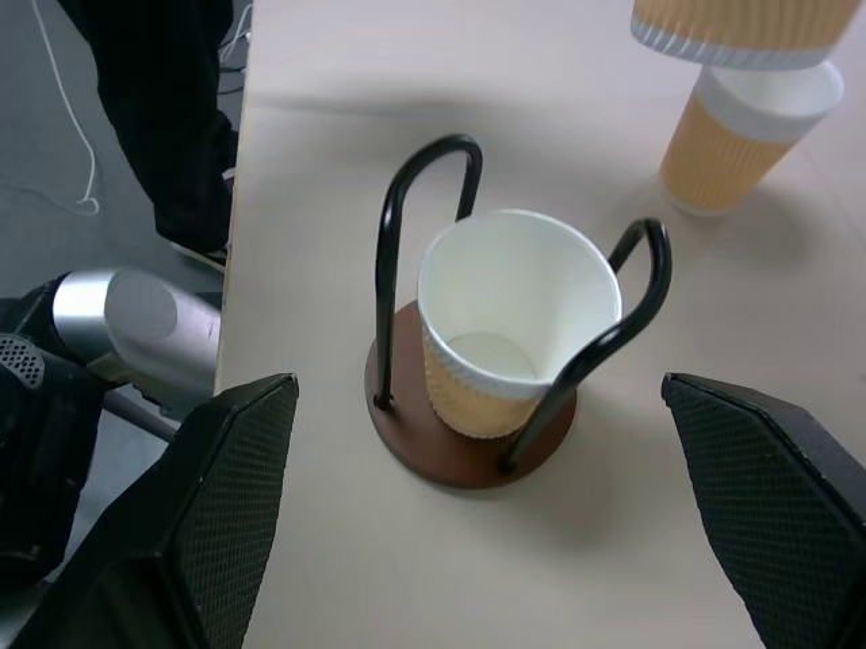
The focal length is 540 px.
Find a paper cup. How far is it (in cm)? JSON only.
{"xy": [744, 118], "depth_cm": 27.8}
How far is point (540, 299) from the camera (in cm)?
23.2
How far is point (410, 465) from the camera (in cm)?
24.9
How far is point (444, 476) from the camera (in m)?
0.246
